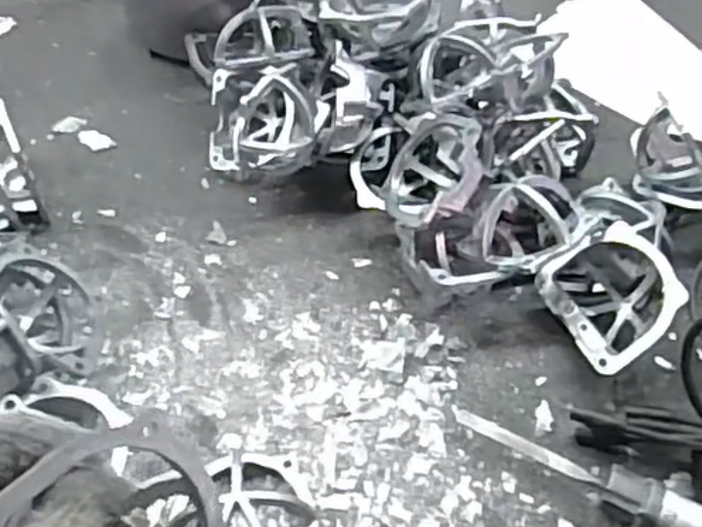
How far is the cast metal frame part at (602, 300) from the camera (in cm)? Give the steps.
Edge pixels: (581, 240), (656, 345)
True size: about 8.7 cm
Size in the image = sqrt((656 - 581)^2 + (345 - 240)^2) = 129 px
Focal length: about 800 px
Distance from the camera = focal length * true size / size in the image = 800 * 8.7 / 129 = 54.0 cm
